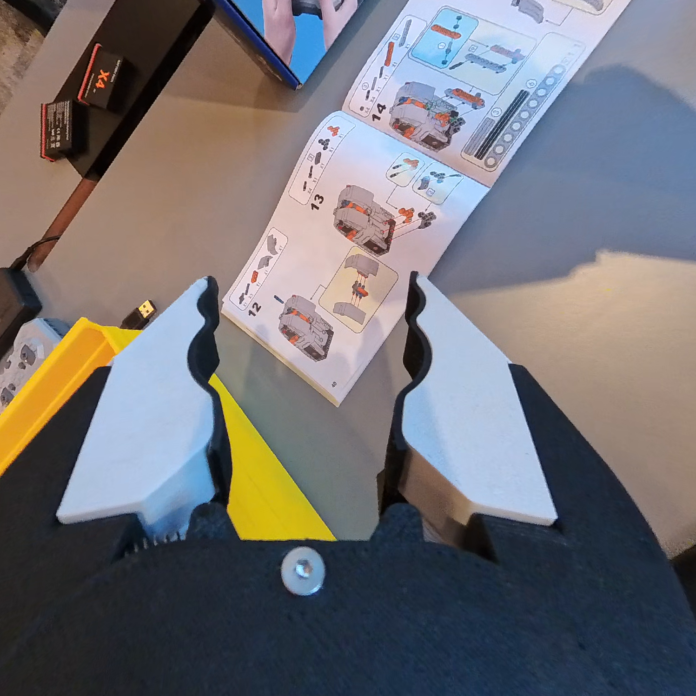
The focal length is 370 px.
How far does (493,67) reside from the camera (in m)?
0.235

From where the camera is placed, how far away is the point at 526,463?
0.074 meters

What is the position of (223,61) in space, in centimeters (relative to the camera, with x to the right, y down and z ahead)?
(-10.8, -24.8, 29.0)

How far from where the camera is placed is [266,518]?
23.5 cm

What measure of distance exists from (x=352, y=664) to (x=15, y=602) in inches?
1.79

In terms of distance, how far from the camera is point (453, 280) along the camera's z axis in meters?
0.257

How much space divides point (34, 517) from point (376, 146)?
0.264 m

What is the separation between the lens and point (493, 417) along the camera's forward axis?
0.267 feet

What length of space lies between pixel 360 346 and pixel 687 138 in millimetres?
223

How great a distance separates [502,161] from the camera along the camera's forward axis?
9.29 inches

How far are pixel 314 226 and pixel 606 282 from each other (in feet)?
0.619

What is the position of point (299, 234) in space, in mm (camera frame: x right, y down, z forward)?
(-39, -89, 277)

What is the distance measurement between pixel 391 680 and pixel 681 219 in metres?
0.276

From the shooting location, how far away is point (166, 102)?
30.7cm

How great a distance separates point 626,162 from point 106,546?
29.6cm

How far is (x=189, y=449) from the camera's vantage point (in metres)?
0.070

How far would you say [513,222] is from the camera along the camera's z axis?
244mm

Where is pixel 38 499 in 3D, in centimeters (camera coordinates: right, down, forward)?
(-5.2, 2.5, 6.1)
